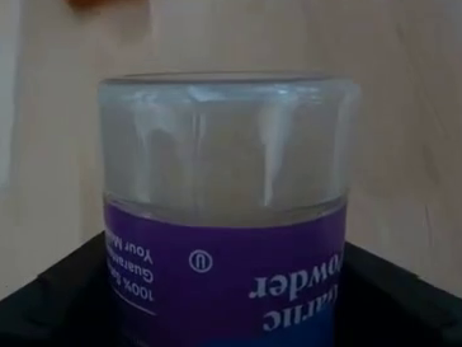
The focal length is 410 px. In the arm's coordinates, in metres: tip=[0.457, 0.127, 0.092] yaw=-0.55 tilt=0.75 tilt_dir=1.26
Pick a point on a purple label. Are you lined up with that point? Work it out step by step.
Purple label: at (225, 290)
Where the gripper would land if lowered vertically: (213, 242)
Gap right in the picture ≈ 0.006 m
Gap up in the picture ≈ -0.016 m
Picture right, in the arm's axes = (cos(yaw), sin(yaw)) = (cos(-0.55), sin(-0.55)) = (0.853, -0.523)
Picture up, in the arm's axes = (-sin(yaw), cos(yaw)) = (0.523, 0.853)
Move = gap right · picture right + gap up · picture up = 0.006 · (0.853, -0.523) + (-0.016) · (0.523, 0.853) = (-0.003, -0.017) m
Goal = tip + move = (0.457, 0.127) + (-0.003, -0.017) = (0.454, 0.110) m
Distance to move = √((-0.003)² + (-0.017)²) = 0.017 m
Lined up (within 0.02 m)? 0.017 < 0.02, so yes
